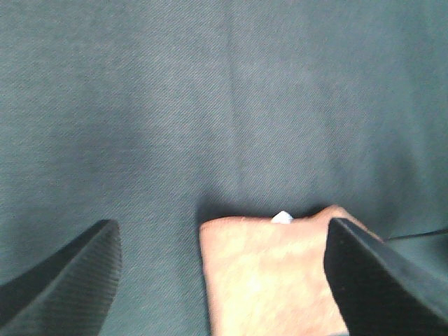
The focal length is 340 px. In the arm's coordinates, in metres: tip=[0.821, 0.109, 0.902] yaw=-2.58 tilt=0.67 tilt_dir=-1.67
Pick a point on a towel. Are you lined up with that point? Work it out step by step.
Towel: at (280, 273)
Where the gripper would land if it went straight down: (125, 221)
Gap right in the image ≈ 0.135 m
Gap up in the image ≈ -0.047 m
Image right, in the arm's axes = (cos(yaw), sin(yaw)) = (cos(-2.58), sin(-2.58)) = (-0.846, -0.533)
Image up, in the arm's axes = (-sin(yaw), cos(yaw)) = (0.533, -0.846)
Move = gap right · image right + gap up · image up = 0.135 · (-0.846, -0.533) + (-0.047) · (0.533, -0.846) = (-0.139, -0.032) m
Target = tip + move = (0.821, 0.109) + (-0.139, -0.032) = (0.682, 0.077) m
Distance to move = √((-0.139)² + (-0.032)²) = 0.143 m
Lined up (within 0.02 m)? 0.143 ≥ 0.02, so no
